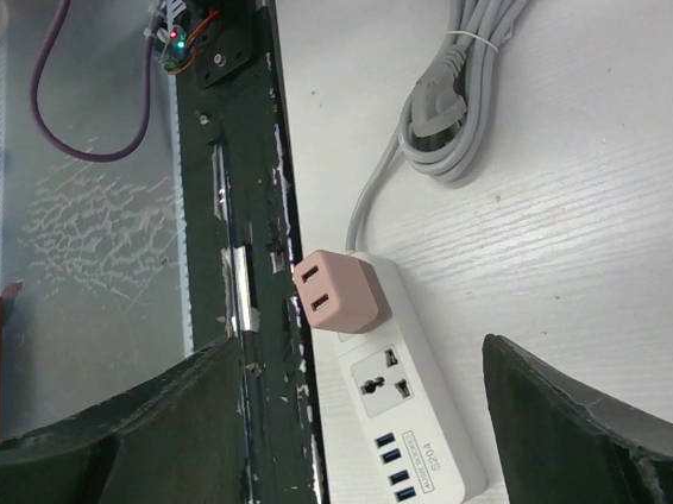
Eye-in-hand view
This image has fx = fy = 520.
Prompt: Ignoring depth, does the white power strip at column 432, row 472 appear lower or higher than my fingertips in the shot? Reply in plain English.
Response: In the shot, the white power strip at column 432, row 472 appears lower than the fingertips.

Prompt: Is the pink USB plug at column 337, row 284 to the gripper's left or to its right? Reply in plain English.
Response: To center on the pink USB plug at column 337, row 284, the arm must translate left.

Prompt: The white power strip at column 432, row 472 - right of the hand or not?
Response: Yes.

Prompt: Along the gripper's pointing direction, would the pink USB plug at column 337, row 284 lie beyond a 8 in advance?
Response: No.

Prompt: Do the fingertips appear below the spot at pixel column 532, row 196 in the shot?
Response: Yes.

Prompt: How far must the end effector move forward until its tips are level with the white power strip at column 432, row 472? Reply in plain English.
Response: Ignoring sideways offset, the white power strip at column 432, row 472 is ahead of the fingertips along the gripper's axis by 0.6 in.

